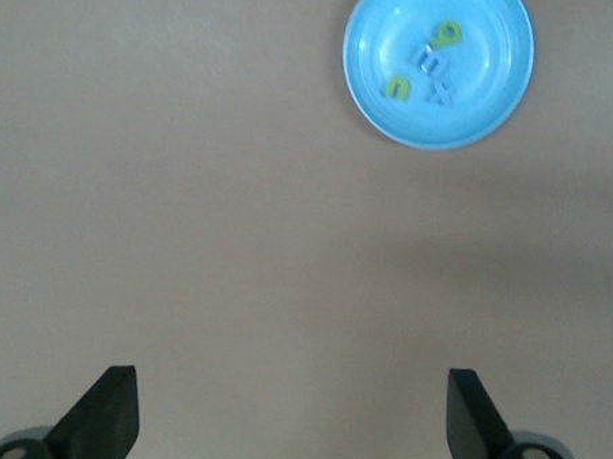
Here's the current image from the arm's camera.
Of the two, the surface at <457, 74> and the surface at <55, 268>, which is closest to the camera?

surface at <457, 74>

